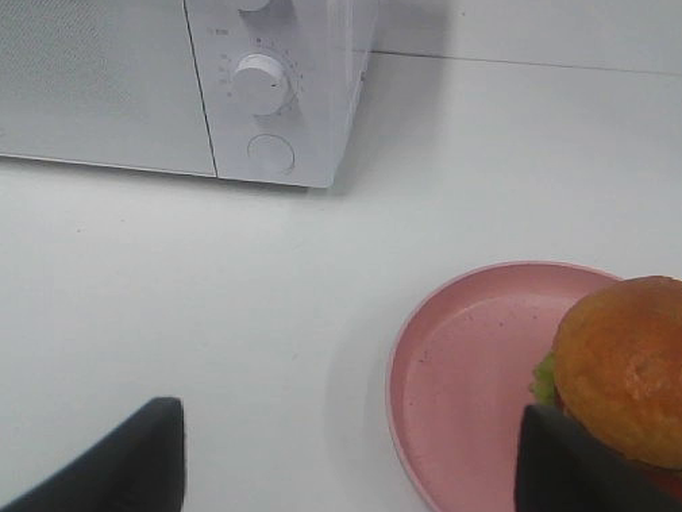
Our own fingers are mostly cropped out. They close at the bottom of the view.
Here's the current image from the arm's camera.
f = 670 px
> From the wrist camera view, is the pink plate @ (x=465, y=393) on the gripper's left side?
No
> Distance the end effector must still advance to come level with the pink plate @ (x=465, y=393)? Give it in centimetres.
25.5
